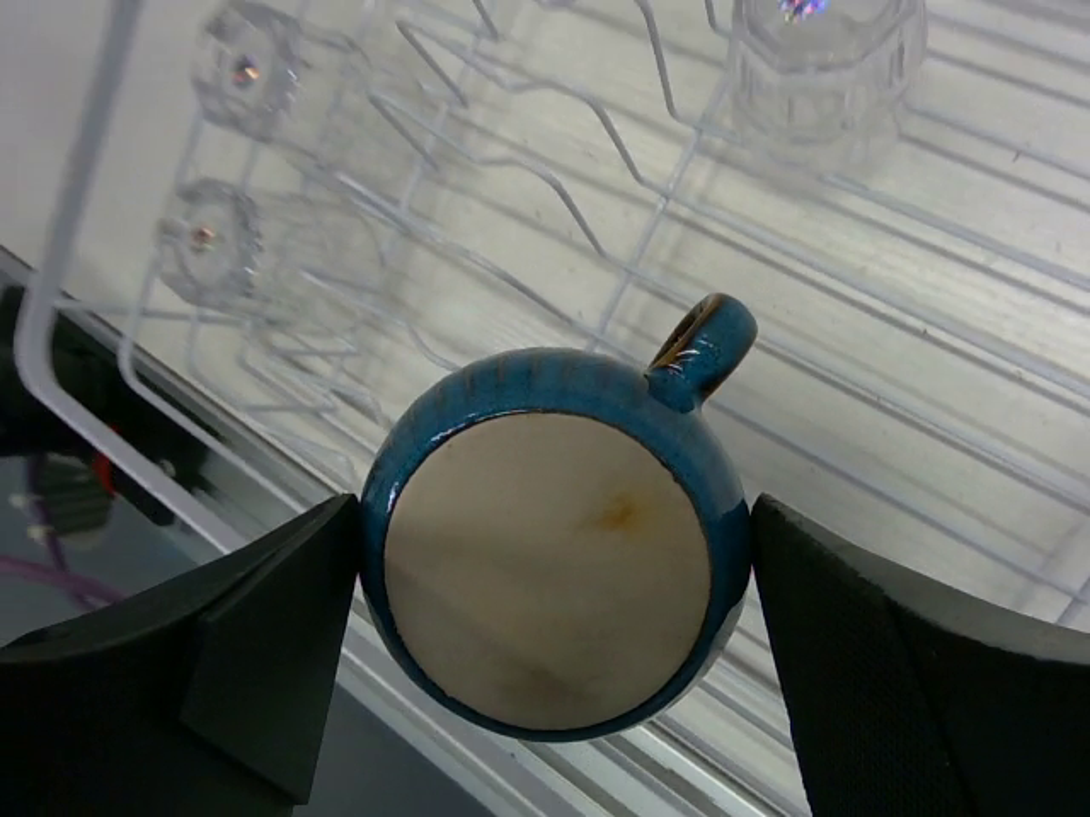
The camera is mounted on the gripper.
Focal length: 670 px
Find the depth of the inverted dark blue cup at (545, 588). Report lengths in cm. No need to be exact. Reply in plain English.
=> The estimated depth of the inverted dark blue cup at (545, 588) from the camera is 12 cm.
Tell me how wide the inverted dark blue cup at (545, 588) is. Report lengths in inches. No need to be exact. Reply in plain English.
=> The span of the inverted dark blue cup at (545, 588) from edge to edge is 3 in.
